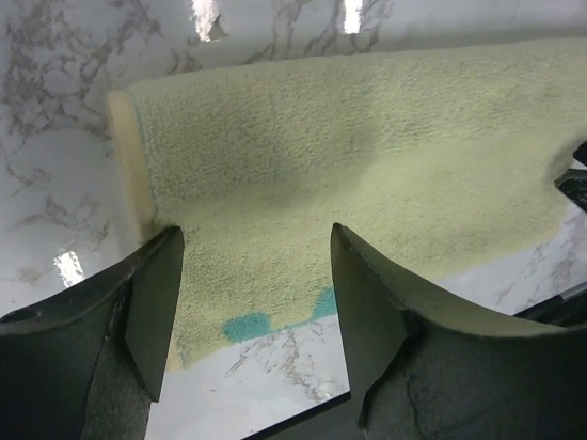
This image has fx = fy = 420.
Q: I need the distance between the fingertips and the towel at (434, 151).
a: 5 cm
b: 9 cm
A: b
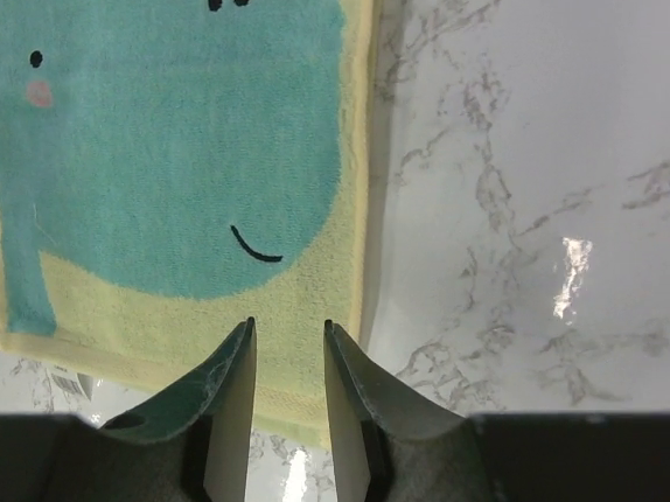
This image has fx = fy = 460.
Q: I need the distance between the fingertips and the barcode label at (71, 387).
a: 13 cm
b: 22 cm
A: b
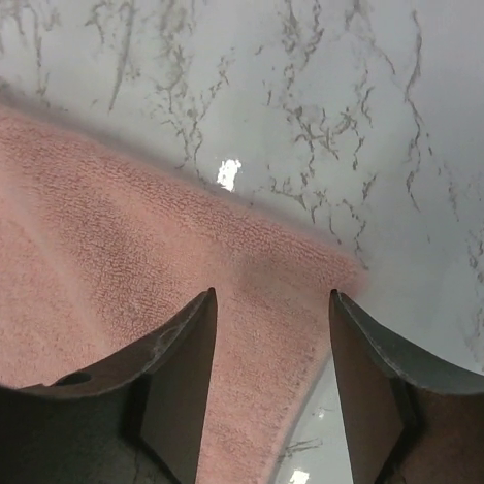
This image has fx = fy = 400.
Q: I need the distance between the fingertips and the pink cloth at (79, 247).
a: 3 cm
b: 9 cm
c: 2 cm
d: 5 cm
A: b
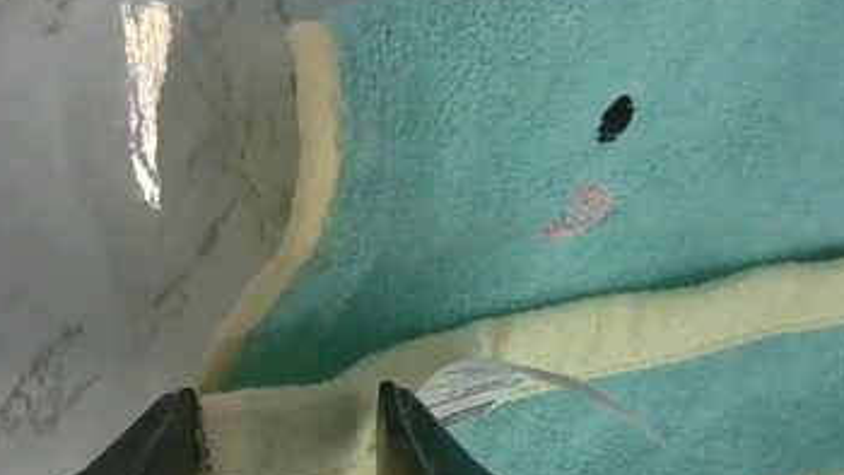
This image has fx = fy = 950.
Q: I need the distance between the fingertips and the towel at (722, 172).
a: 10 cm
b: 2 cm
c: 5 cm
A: a
